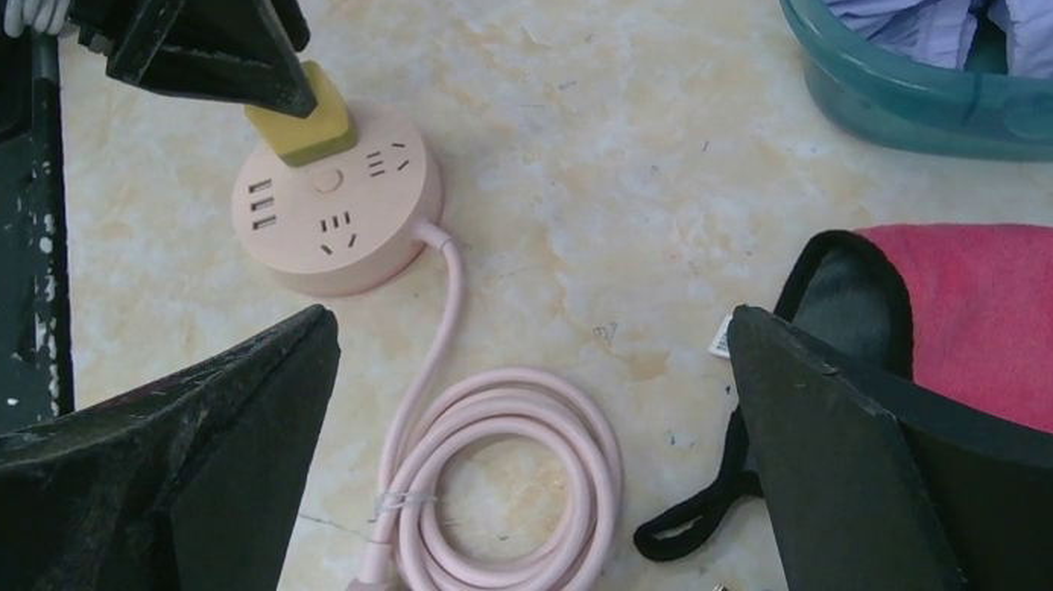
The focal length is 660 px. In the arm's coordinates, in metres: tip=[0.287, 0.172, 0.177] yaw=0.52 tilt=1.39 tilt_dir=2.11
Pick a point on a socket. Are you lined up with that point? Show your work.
Socket: pixel (328, 214)
Where the gripper would land if it went straight down: (581, 452)
Gap right in the image ≈ -0.126 m
Gap up in the image ≈ 0.117 m
Image right, in the arm's axes = (cos(yaw), sin(yaw)) = (cos(0.52), sin(0.52)) = (0.868, 0.497)
Image up, in the arm's axes = (-sin(yaw), cos(yaw)) = (-0.497, 0.868)
Move = gap right × image right + gap up × image up = -0.126 × (0.868, 0.497) + 0.117 × (-0.497, 0.868) = (-0.168, 0.039) m
Target = tip + move = (0.287, 0.172) + (-0.168, 0.039) = (0.119, 0.211) m
Length of the move = √((-0.168)² + 0.039²) = 0.172 m
Lined up (within 0.02 m)? 0.172 ≥ 0.02, so no
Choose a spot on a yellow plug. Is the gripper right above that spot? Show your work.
Yellow plug: pixel (306, 139)
Where the gripper would land if it went straight down: (581, 452)
Gap right in the image ≈ -0.137 m
Gap up in the image ≈ 0.152 m
Image right, in the arm's axes = (cos(yaw), sin(yaw)) = (cos(0.52), sin(0.52)) = (0.868, 0.497)
Image up, in the arm's axes = (-sin(yaw), cos(yaw)) = (-0.497, 0.868)
Move = gap right × image right + gap up × image up = -0.137 × (0.868, 0.497) + 0.152 × (-0.497, 0.868) = (-0.194, 0.064) m
Target = tip + move = (0.287, 0.172) + (-0.194, 0.064) = (0.093, 0.236) m
Length of the move = √((-0.194)² + 0.064²) = 0.204 m
Lined up (within 0.02 m)? 0.204 ≥ 0.02, so no
